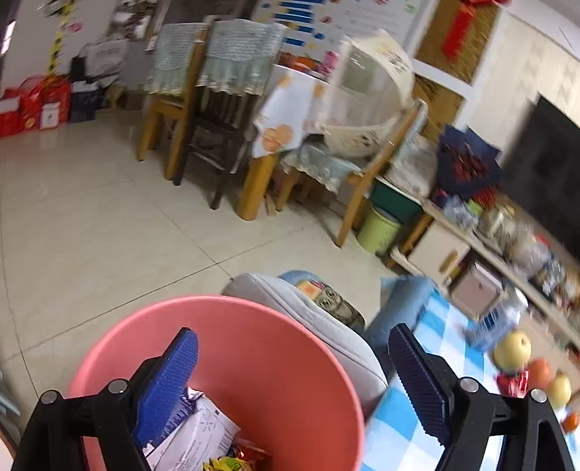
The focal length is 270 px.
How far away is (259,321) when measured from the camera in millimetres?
237

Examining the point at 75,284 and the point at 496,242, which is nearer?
the point at 75,284

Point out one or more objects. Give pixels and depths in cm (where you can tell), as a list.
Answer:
- pink bin [292, 393]: 23.0 cm
- white packet [194, 450]
- green pail [379, 230]: 153.2 cm

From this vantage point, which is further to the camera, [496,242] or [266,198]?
[266,198]

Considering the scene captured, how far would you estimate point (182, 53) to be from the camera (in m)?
1.091

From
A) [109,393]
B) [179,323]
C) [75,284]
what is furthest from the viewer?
[75,284]

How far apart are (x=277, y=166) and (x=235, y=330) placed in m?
1.314

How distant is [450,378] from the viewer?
0.223ft

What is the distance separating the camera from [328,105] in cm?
105.5

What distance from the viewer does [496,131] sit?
120.3 centimetres

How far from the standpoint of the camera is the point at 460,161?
3.956 feet

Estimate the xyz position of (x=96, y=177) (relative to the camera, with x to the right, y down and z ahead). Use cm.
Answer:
(-110.1, -35.4, 124.9)

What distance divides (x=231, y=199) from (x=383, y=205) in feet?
2.887

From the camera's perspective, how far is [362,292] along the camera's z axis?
1.254 meters

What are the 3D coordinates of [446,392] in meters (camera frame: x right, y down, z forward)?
(0.047, 0.046, 0.062)

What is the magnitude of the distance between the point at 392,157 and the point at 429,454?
4.337ft

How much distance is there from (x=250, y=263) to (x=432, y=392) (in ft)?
3.560

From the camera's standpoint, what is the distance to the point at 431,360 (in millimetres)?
78
